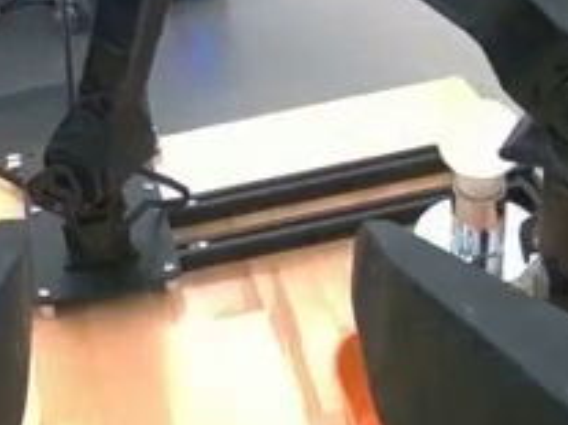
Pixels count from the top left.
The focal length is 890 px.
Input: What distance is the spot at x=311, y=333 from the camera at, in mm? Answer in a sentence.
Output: The spot at x=311, y=333 appears at a camera distance of 717 mm.
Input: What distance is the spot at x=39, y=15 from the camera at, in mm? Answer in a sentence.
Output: The spot at x=39, y=15 appears at a camera distance of 2393 mm.
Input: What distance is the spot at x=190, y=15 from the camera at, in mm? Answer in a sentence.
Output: The spot at x=190, y=15 appears at a camera distance of 2641 mm.
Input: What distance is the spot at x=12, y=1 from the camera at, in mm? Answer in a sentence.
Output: The spot at x=12, y=1 appears at a camera distance of 2398 mm.
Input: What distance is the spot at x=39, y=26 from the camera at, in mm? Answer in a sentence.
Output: The spot at x=39, y=26 appears at a camera distance of 2353 mm.
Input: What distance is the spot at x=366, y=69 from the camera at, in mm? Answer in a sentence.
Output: The spot at x=366, y=69 appears at a camera distance of 2381 mm.
